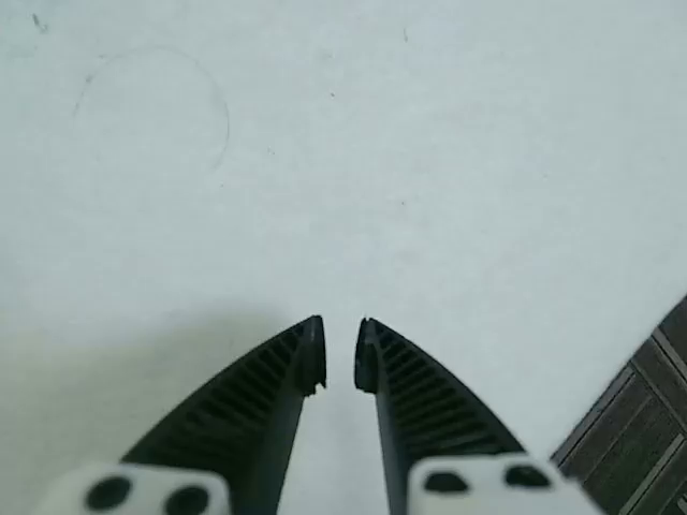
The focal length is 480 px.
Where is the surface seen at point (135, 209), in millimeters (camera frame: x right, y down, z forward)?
(-62, -14, 137)

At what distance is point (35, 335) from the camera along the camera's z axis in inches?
5.22

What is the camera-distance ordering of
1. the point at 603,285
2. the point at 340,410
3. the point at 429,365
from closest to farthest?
the point at 429,365 < the point at 340,410 < the point at 603,285

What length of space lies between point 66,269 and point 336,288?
3.00 inches

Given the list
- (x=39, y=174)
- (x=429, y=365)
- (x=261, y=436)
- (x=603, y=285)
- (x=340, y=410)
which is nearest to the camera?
(x=261, y=436)

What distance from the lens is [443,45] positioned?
0.16m

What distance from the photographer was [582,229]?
17.3 cm

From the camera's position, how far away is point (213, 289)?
0.14m

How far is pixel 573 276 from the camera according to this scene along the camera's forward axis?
6.81 inches

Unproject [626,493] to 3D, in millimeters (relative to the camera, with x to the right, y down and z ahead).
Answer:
(532, 461, 947)

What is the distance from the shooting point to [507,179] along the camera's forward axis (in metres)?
0.17

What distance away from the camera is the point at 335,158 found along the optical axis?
0.493ft

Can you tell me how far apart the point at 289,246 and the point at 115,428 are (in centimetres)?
7.2

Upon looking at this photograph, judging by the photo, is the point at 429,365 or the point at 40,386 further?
the point at 40,386

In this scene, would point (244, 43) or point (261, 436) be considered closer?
point (261, 436)

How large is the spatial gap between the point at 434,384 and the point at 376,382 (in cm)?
1.7

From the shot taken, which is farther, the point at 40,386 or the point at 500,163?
the point at 500,163

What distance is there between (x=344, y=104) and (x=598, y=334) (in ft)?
0.40

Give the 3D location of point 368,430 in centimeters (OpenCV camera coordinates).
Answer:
(0.5, 5.6, 15.8)

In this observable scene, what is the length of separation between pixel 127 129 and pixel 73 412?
81 millimetres

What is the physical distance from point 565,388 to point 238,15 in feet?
0.54

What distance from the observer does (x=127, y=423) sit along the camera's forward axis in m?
0.14

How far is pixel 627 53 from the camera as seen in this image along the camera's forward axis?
174 mm
